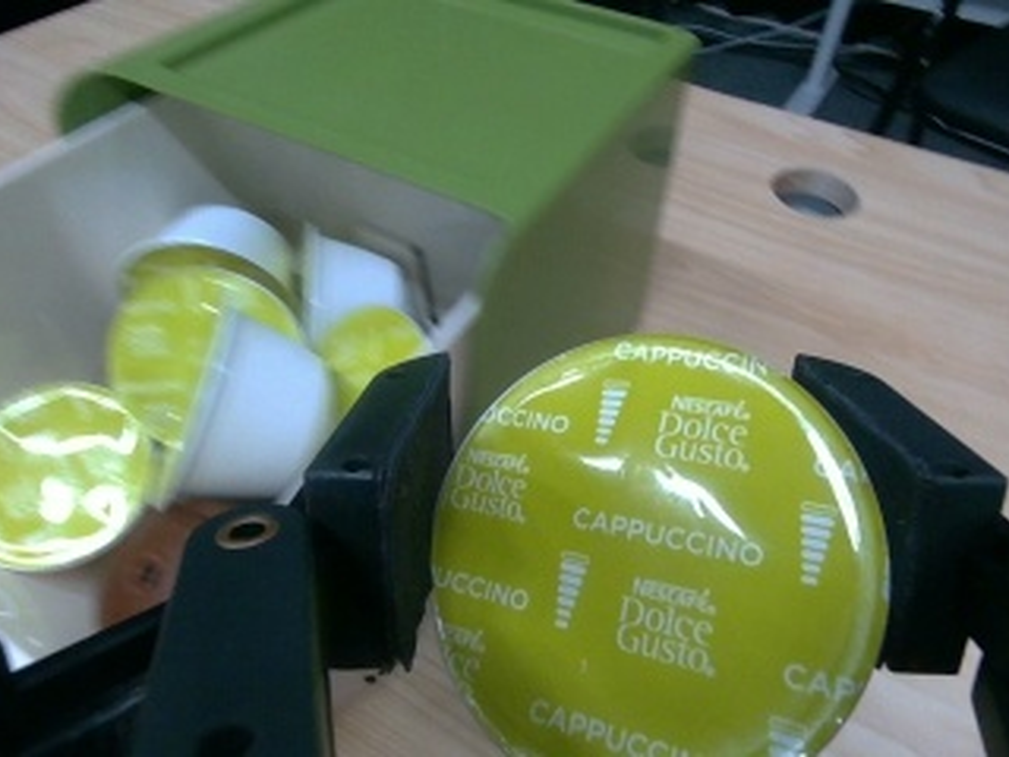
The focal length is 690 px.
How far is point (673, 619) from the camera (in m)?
0.071
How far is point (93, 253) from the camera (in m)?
0.204
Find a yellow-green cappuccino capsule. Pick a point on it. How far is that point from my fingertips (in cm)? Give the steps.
Where the fingertips would meet: at (604, 418), depth ≈ 11.2 cm
Yellow-green cappuccino capsule: at (657, 553), depth ≈ 7.2 cm
Forward = object depth − fingertip depth = 7.2 − 11.2 = -4.0 cm
Right of the fingertips ≈ 0.2 cm
Down from the fingertips ≈ 1.2 cm
Total distance = √(forward² + right² + down²) = √((-4.0)² + 0.2² + 1.2²) = 4.2 cm
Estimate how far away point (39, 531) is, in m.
0.187
